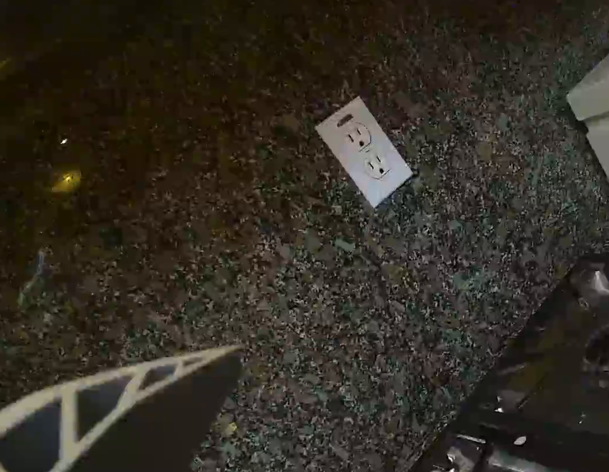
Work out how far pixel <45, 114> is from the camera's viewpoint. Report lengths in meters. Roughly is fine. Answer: Approximately 0.54 meters
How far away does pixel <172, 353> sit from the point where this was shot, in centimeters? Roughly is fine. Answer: Approximately 56 centimeters
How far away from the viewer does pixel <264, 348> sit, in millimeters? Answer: Approximately 589 millimeters
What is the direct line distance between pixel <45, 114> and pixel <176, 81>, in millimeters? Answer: Approximately 123 millimeters
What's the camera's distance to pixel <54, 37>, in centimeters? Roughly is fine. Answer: Approximately 54 centimeters
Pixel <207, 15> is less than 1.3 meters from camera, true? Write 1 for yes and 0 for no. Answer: 1
